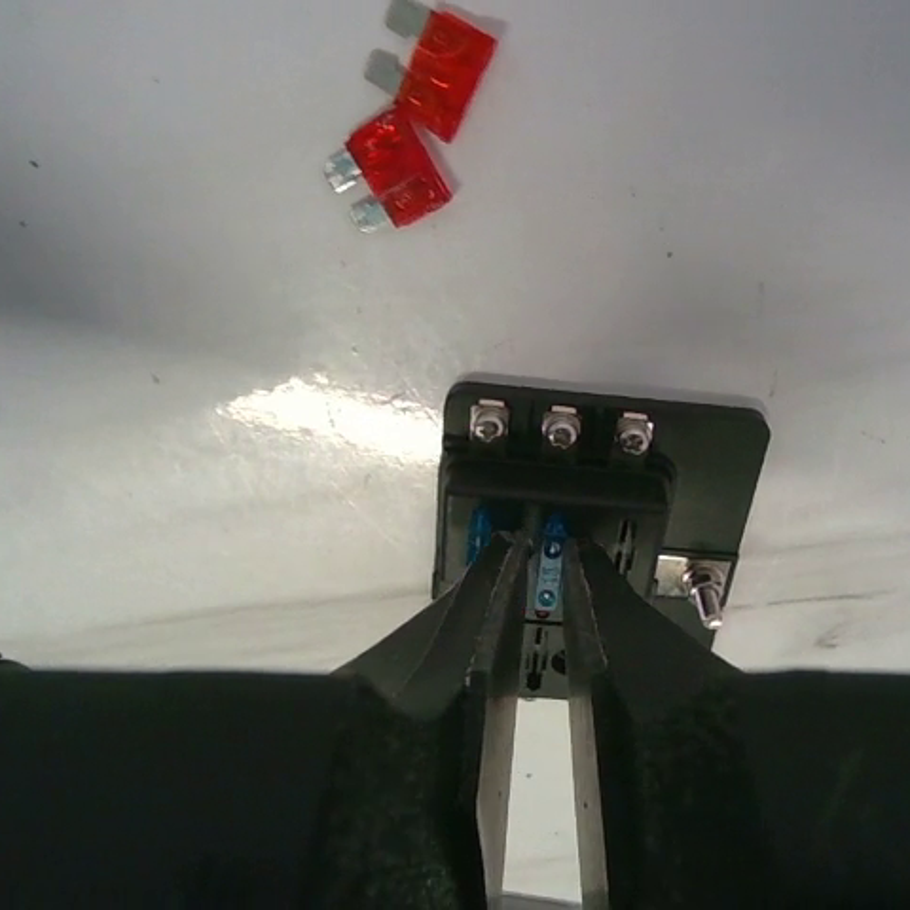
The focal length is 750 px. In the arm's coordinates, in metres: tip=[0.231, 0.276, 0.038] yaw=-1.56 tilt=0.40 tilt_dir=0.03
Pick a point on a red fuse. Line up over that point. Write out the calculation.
Red fuse: pixel (385, 152)
Where the gripper would land: (530, 526)
Error right in the picture ≈ -0.025 m
Error up in the picture ≈ 0.072 m
Picture right, in the arm's axes = (cos(yaw), sin(yaw)) = (cos(-1.56), sin(-1.56)) = (0.011, -1.000)
Picture up, in the arm's axes = (-sin(yaw), cos(yaw)) = (1.000, 0.011)
Move = error right × picture right + error up × picture up = -0.025 × (0.011, -1.000) + 0.072 × (1.000, 0.011) = (0.072, 0.026) m
Goal = tip + move = (0.231, 0.276) + (0.072, 0.026) = (0.303, 0.302) m
Distance to move = √(0.072² + 0.026²) = 0.077 m
Lined up before the move (within 0.02 m)? 0.077 ≥ 0.02, so no
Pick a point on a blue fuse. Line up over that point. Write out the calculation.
Blue fuse: pixel (554, 535)
Where the gripper would land: (530, 526)
Error right in the picture ≈ 0.005 m
Error up in the picture ≈ -0.001 m
Picture right, in the arm's axes = (cos(yaw), sin(yaw)) = (cos(-1.56), sin(-1.56)) = (0.011, -1.000)
Picture up, in the arm's axes = (-sin(yaw), cos(yaw)) = (1.000, 0.011)
Move = error right × picture right + error up × picture up = 0.005 × (0.011, -1.000) + (-0.001) × (1.000, 0.011) = (-0.001, -0.005) m
Goal = tip + move = (0.231, 0.276) + (-0.001, -0.005) = (0.230, 0.271) m
Distance to move = √((-0.001)² + (-0.005)²) = 0.005 m
Lined up before the move (within 0.02 m)? 0.005 < 0.02, so yes
